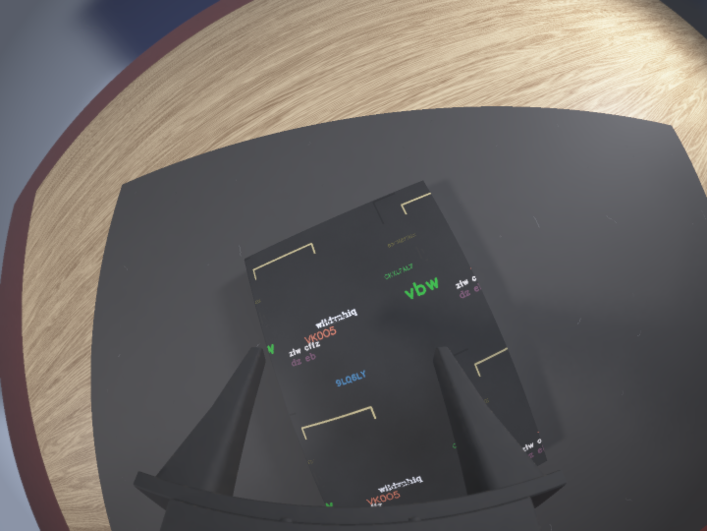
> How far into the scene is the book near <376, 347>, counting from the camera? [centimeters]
16.9 centimeters
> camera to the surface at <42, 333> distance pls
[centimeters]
26.9 centimeters
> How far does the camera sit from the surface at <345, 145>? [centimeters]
23.5 centimeters
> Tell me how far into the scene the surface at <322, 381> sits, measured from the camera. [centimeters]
16.9 centimeters
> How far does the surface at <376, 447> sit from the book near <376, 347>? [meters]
0.060 meters
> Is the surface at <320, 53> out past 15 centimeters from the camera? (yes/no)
yes
